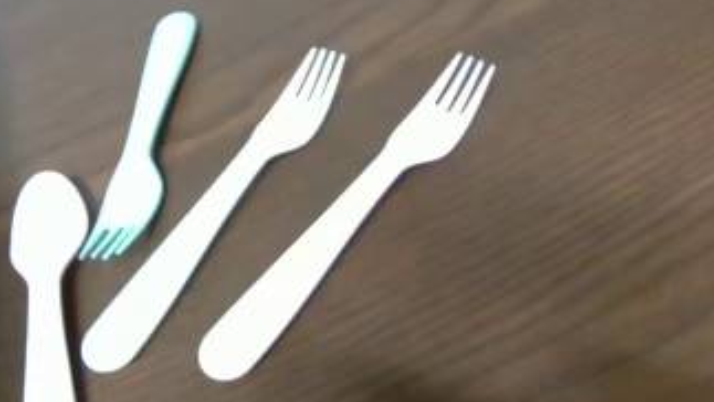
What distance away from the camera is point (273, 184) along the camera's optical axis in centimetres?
29.5

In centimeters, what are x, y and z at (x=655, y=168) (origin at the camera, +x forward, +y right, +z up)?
(25.4, 10.8, 1.1)

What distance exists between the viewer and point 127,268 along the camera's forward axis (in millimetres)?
286

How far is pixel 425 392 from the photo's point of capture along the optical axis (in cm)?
22.1

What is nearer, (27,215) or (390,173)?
(390,173)

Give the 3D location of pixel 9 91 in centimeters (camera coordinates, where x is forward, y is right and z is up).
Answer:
(38.4, -17.9, 5.6)

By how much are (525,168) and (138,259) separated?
0.155 meters

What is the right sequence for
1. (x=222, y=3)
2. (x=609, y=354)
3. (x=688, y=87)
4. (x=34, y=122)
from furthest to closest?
(x=222, y=3)
(x=34, y=122)
(x=688, y=87)
(x=609, y=354)

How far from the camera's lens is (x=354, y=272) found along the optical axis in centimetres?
25.7

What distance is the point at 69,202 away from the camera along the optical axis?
1.029 feet

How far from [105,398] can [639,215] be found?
196 millimetres

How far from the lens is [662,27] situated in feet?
0.981

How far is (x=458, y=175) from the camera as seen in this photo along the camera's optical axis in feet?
0.899

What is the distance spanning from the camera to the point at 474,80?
30.5 centimetres

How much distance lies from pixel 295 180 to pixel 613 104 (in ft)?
0.424

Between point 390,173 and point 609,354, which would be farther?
point 390,173

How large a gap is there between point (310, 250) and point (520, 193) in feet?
0.264

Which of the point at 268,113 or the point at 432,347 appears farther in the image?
the point at 268,113

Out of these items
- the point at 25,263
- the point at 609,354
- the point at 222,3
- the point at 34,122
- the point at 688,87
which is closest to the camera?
the point at 609,354

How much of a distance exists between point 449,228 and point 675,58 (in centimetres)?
11.9

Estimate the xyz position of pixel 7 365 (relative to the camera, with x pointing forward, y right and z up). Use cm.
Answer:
(26.9, -13.0, -6.2)

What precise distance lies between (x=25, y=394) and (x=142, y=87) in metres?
0.159

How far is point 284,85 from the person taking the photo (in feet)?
1.094
